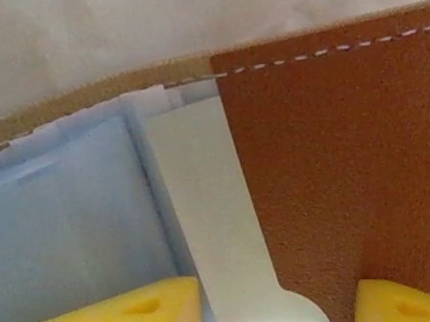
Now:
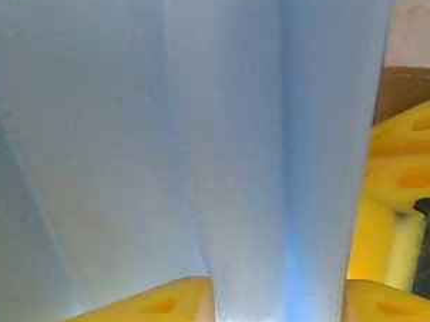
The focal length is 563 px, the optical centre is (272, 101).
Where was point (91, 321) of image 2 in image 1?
on the gripper
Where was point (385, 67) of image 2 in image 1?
out of view
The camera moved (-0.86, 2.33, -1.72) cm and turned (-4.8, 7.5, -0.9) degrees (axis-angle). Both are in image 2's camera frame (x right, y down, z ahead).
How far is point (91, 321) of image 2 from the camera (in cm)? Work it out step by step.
Match in image 1: it moves with the camera, so can't triangulate
Estimated depth ≈ 7.4 cm
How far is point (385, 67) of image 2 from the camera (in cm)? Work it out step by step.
Match in image 1: out of view, so can't triangulate
Estimated depth ≈ 16.3 cm
